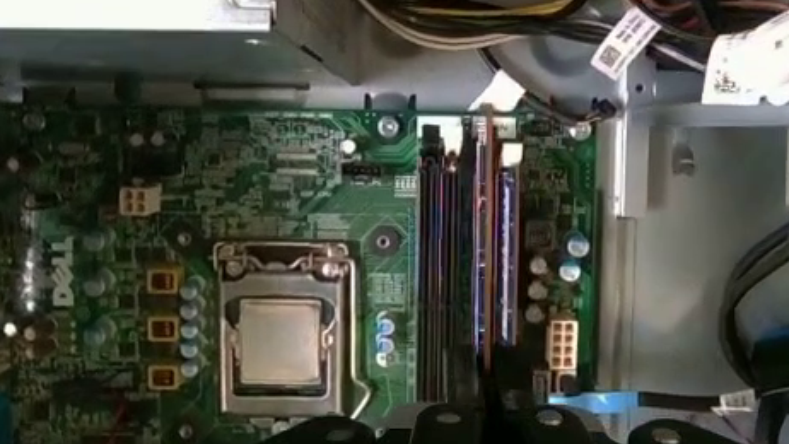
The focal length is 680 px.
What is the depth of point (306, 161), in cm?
25.3
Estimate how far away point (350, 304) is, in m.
0.253
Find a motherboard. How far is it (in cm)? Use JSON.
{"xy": [188, 280], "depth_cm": 24.8}
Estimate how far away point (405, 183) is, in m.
0.255
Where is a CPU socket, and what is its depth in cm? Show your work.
Position in the image: (287, 292)
Edges: (221, 332), (355, 326)
Span in the image = √((355 - 221)² + (332 - 326)²) = 134 px
True span ≈ 5.0 cm
Depth = focal length · true span / span in the image = 680 · 5.0 / 134 = 25.4 cm
